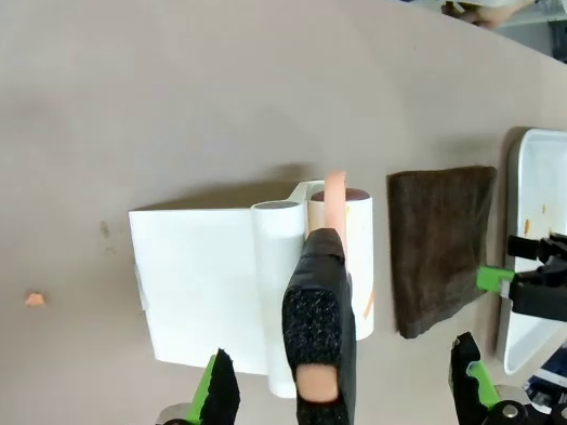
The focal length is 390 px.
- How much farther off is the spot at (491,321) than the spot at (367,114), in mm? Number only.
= 162
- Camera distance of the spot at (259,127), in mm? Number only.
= 270
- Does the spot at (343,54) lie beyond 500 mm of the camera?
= no
